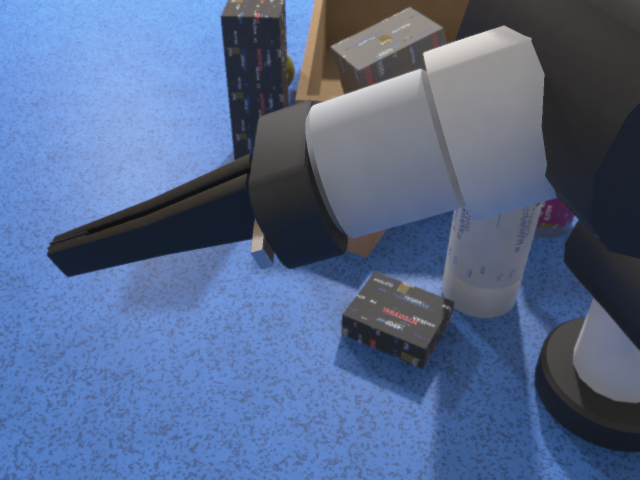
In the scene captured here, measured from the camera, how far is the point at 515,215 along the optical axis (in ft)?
1.921

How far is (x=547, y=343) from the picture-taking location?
0.600m

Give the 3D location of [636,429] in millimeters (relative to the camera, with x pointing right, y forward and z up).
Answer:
(250, 534, -150)

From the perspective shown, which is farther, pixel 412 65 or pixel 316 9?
pixel 316 9

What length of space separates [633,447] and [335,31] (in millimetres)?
793

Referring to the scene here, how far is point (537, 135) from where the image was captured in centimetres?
24.4

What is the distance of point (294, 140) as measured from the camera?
28.2 cm

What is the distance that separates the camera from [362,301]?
648 mm

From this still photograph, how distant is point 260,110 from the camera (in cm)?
81.9

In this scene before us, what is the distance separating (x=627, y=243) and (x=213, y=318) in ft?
1.578

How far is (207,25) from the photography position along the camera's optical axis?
1.208 m

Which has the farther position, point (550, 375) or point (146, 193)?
point (146, 193)

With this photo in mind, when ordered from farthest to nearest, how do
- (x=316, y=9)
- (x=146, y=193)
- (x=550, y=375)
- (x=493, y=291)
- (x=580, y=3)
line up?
(x=316, y=9)
(x=146, y=193)
(x=493, y=291)
(x=550, y=375)
(x=580, y=3)

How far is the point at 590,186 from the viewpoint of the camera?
223 mm

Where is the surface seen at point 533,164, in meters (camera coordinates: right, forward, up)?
(0.079, 0.249, 0.028)

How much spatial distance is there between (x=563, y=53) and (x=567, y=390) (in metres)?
0.397
